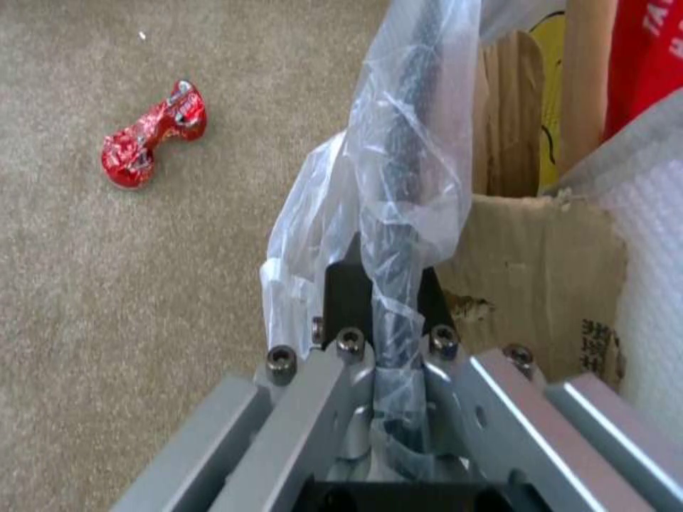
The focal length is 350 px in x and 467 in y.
Which has the lower depth value, the spot at column 301, row 57 or the spot at column 134, row 441? Tell me briefly.
Closer: the spot at column 134, row 441
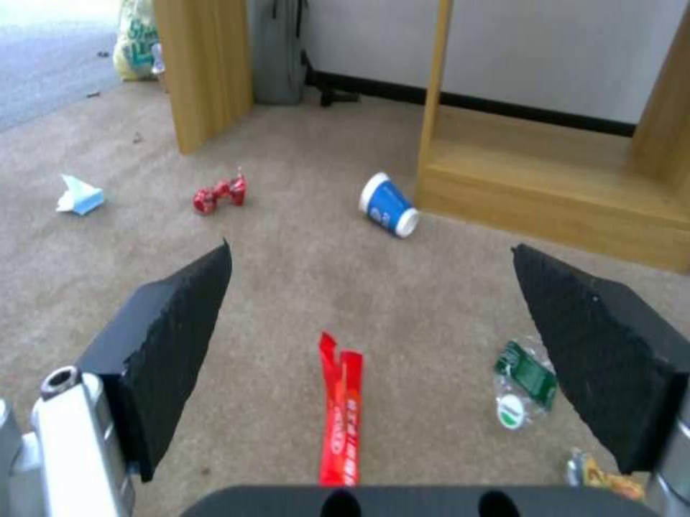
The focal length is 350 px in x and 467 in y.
Which has the lower depth value, the spot at column 121, row 133 or the spot at column 318, row 410? Tell me briefly.
Closer: the spot at column 318, row 410
